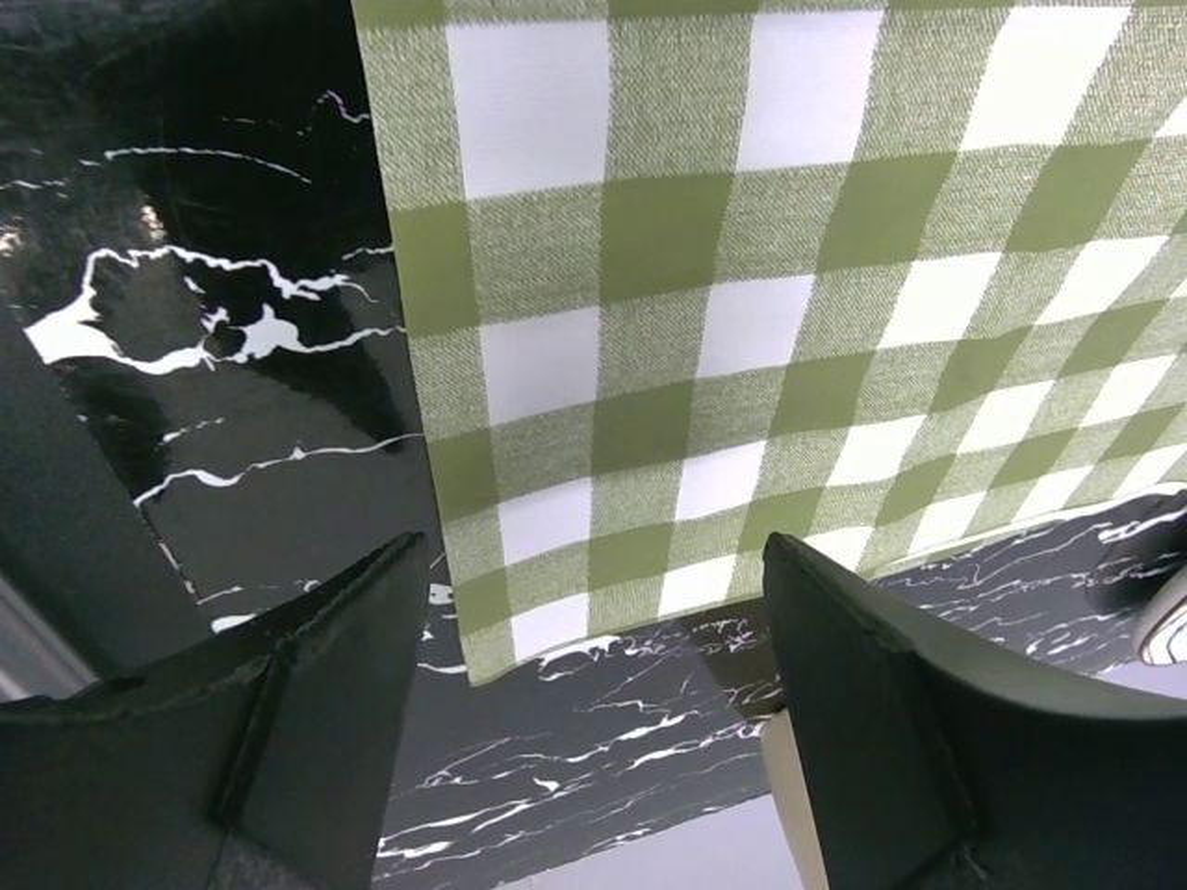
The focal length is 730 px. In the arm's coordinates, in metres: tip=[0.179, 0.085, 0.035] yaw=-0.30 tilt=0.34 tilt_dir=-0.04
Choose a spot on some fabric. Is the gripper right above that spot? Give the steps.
Fabric: at (826, 273)
Spot straight below the gripper: (555, 461)
Gap right in the picture ~ 0.060 m
Gap up in the picture ~ 0.039 m
Picture right, in the arm's axes = (cos(yaw), sin(yaw)) = (cos(-0.30), sin(-0.30)) = (0.955, -0.296)
Picture up, in the arm's axes = (-sin(yaw), cos(yaw)) = (0.296, 0.955)
Move = gap right * picture right + gap up * picture up = 0.060 * (0.955, -0.296) + 0.039 * (0.296, 0.955) = (0.069, 0.019) m
Target = tip + move = (0.179, 0.085) + (0.069, 0.019) = (0.248, 0.104) m
Distance to move = sqrt(0.069**2 + 0.019**2) = 0.072 m
Lined up (within 0.02 m)? 0.072 >= 0.02, so no
